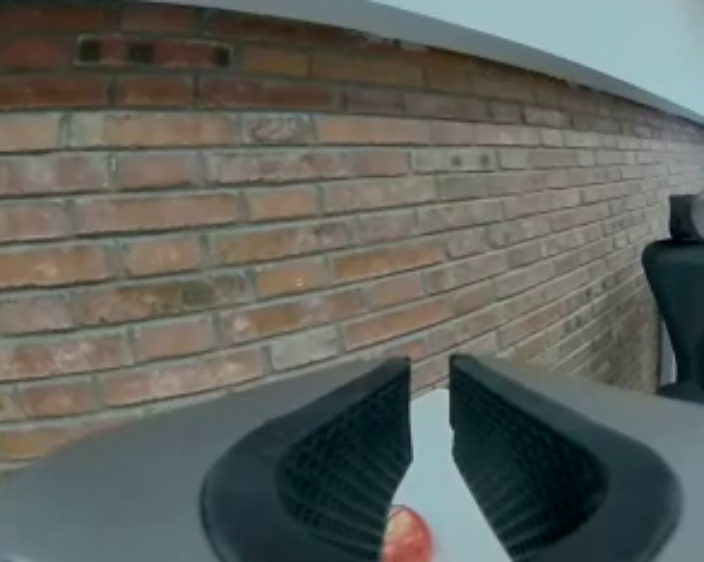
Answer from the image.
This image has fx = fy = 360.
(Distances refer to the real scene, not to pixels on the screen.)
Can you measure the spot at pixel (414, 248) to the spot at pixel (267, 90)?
Roughly 15 inches.
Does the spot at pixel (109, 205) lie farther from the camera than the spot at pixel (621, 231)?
No.
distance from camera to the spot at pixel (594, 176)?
Roughly 36 inches.
